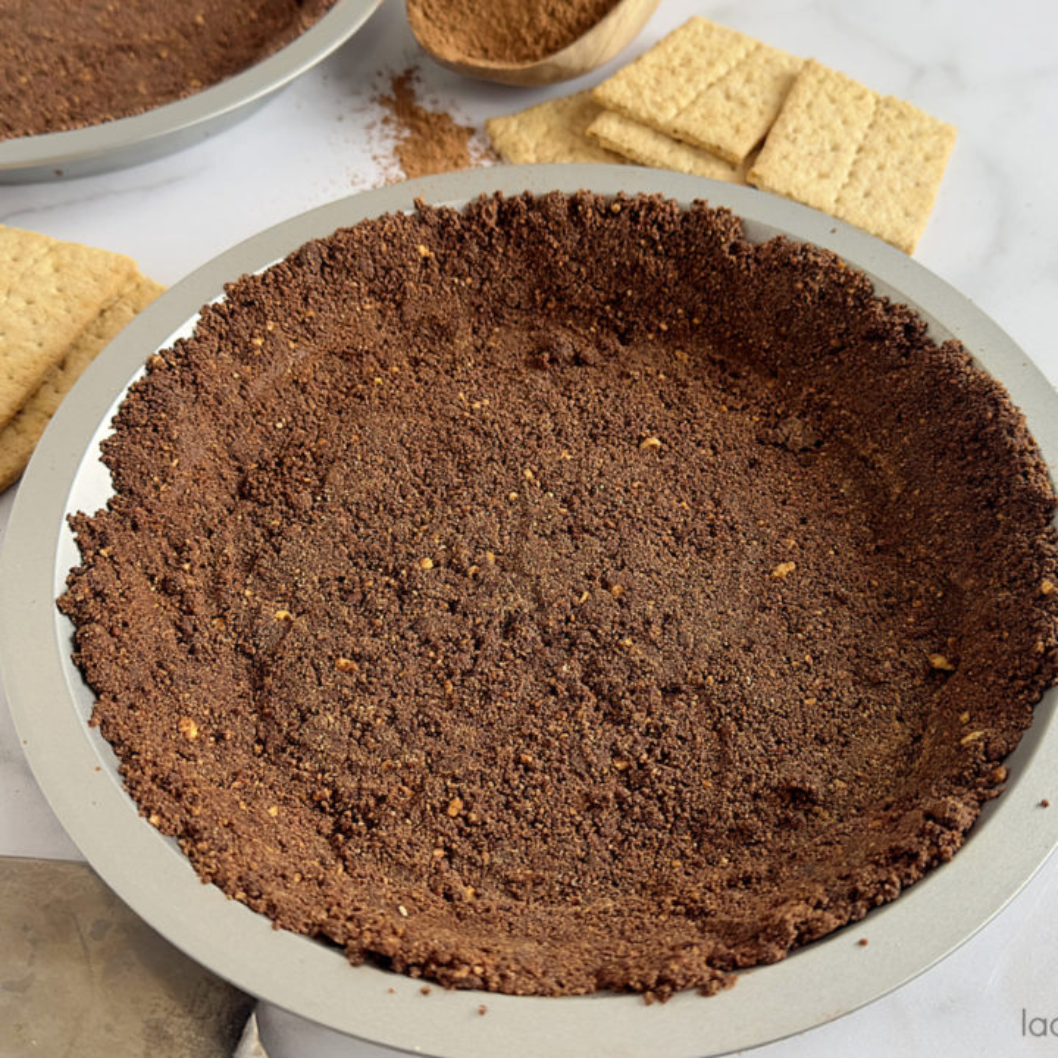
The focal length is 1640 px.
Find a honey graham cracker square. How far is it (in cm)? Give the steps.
Location: (855, 156)
Edge pixels: (776, 118), (936, 193)
Apparent size = √((936 − 776)² + (193 − 118)²) = 177 px
Actual size ≈ 5.8 cm
Distance = focal length × actual size ÷ apparent size = 1640 × 5.8 ÷ 177 = 53.7 cm
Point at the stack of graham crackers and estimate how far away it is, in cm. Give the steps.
Location: (750, 128)
Edge pixels: (494, 119), (944, 159)
Apparent size = √((944 − 494)² + (159 − 119)²) = 452 px
Actual size ≈ 14.9 cm
Distance = focal length × actual size ÷ apparent size = 1640 × 14.9 ÷ 452 = 54.1 cm
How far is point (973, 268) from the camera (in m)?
0.538
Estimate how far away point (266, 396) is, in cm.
48.6
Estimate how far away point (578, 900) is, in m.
0.417
